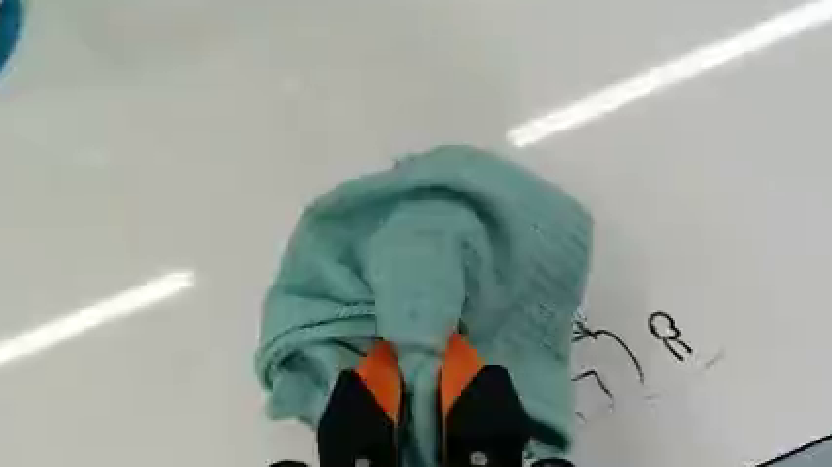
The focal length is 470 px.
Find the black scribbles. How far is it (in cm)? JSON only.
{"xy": [668, 336], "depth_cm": 28.1}
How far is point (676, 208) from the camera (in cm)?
29.6
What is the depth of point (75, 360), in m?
0.329
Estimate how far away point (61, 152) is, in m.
0.368
